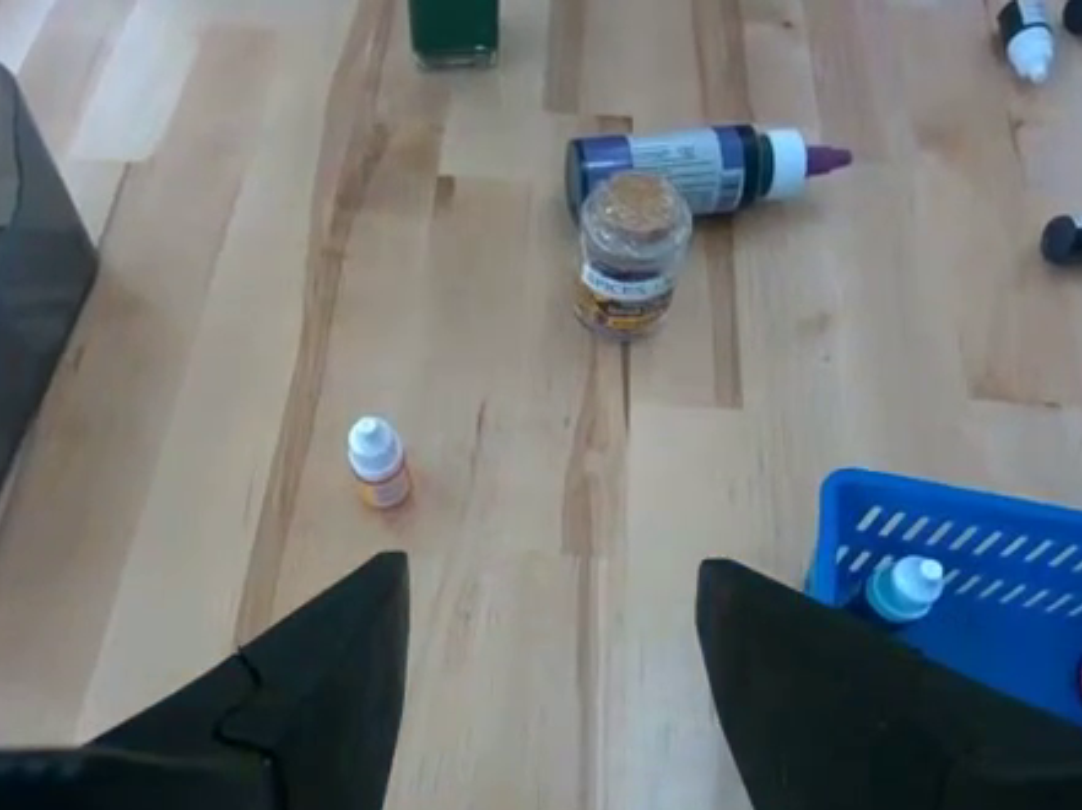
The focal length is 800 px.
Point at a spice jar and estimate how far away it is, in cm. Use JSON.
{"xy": [636, 222], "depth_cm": 27.3}
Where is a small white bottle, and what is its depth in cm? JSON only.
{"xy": [899, 597], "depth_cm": 22.4}
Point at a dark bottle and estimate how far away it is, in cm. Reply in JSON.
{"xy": [457, 45], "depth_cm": 37.9}
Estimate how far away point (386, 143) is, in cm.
36.9
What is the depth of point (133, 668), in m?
0.26
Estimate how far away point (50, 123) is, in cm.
37.7
